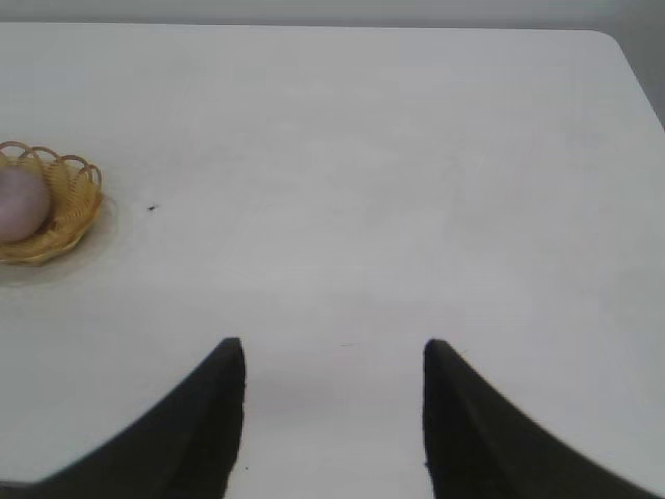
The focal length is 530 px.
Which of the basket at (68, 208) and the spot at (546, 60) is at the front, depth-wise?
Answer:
The basket at (68, 208).
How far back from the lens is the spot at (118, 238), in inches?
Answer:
16.8 in.
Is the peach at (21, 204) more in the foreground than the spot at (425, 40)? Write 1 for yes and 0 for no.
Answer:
1
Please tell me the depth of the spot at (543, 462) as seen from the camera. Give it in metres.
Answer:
0.075 m.
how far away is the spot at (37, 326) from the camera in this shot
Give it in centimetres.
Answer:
37.6 cm.
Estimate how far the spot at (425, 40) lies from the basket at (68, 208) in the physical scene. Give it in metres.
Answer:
0.419 m.
